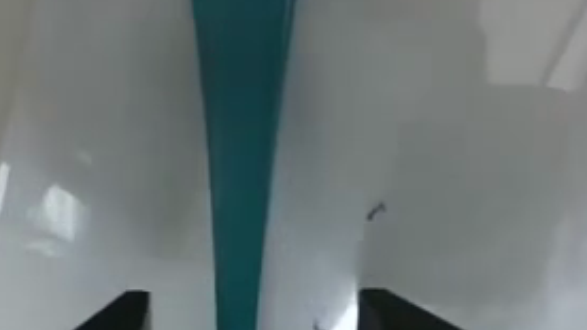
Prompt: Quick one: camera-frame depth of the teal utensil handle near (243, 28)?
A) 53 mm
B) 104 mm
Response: B)

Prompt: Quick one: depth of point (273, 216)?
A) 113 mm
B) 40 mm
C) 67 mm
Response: A)

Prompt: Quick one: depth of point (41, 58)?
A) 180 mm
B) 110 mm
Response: B)

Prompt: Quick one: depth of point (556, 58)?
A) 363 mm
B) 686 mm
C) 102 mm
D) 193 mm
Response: C)

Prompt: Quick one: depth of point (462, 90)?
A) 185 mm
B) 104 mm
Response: B)

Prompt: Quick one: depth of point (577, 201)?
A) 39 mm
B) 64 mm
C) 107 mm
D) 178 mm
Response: C)

